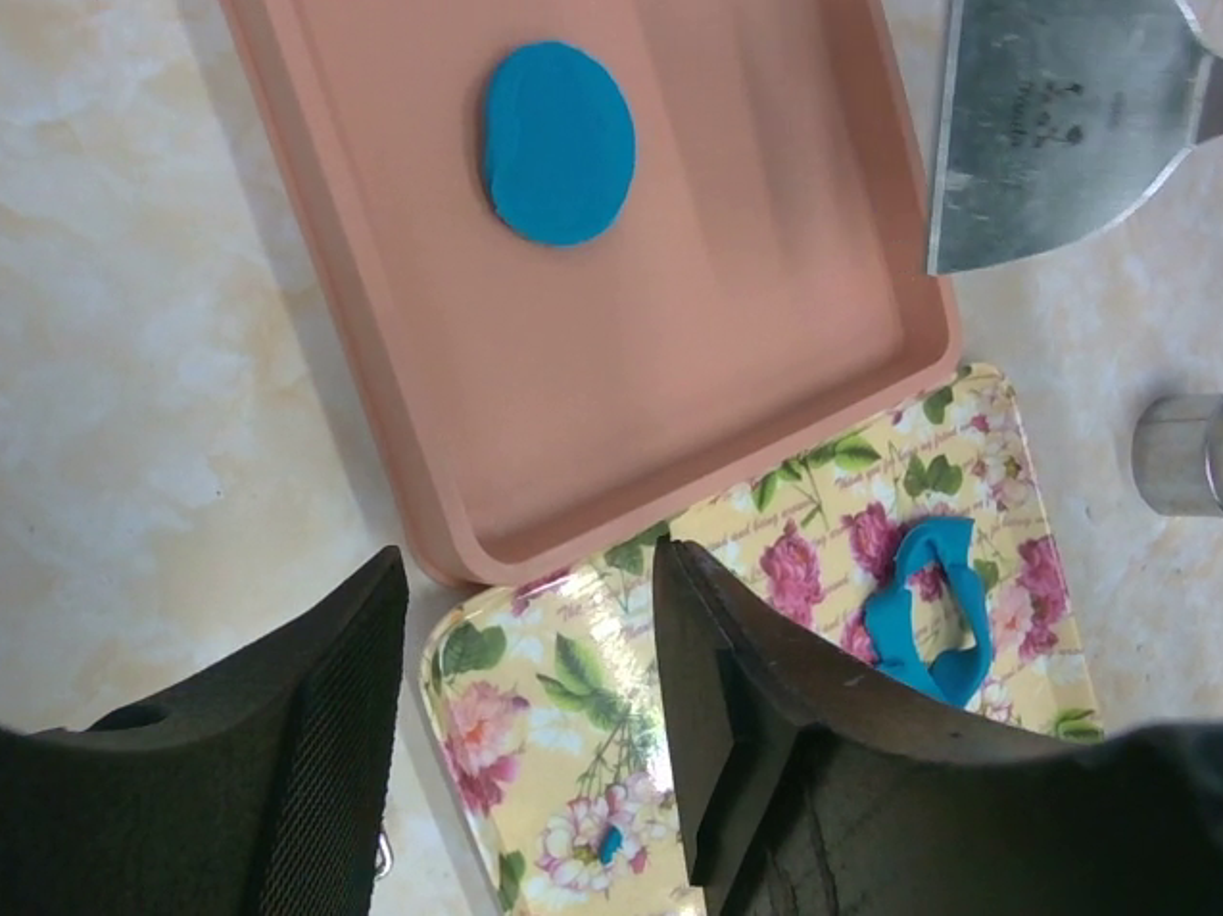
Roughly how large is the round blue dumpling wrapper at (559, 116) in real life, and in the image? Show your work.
True size ≈ 6.9 cm
Opposite edges: (556, 244), (562, 43)
Size in pixels = √((562 - 556)² + (244 - 43)²) = 201 px
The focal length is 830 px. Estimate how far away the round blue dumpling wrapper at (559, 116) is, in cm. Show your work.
Distance from the camera = focal length × true size / size in pixels = 830 × 6.9 / 201 = 28.5 cm
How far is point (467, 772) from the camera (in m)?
0.28
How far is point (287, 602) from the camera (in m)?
0.26
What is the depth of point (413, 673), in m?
0.28
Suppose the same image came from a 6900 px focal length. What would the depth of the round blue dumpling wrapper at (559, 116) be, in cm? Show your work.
Distance from the camera = focal length × true size / size in pixels = 6900 × 6.9 / 201 = 236.9 cm
